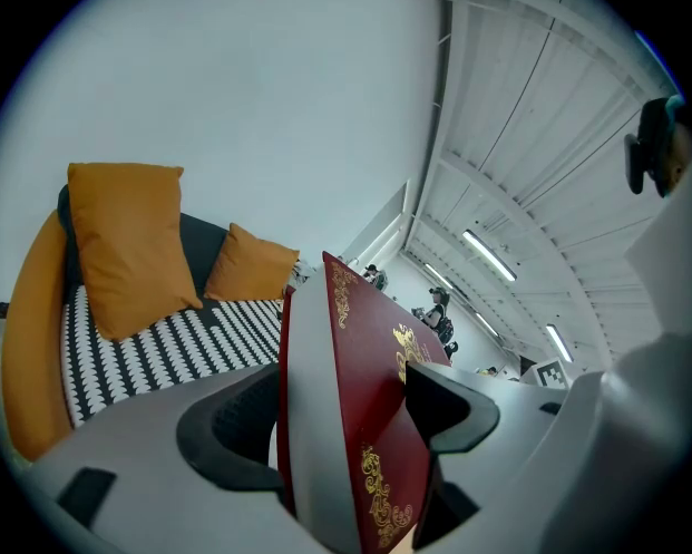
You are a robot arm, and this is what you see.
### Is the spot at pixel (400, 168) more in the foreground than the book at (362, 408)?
No.

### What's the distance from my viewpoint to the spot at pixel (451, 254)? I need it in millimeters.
3717 millimeters from the camera.

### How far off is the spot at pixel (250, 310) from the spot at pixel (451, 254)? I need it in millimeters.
4295 millimeters or so.

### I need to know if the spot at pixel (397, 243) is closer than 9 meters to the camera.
Yes.

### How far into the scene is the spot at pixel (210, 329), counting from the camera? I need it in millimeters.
Depth: 540 millimeters.

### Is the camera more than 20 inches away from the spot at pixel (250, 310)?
Yes.

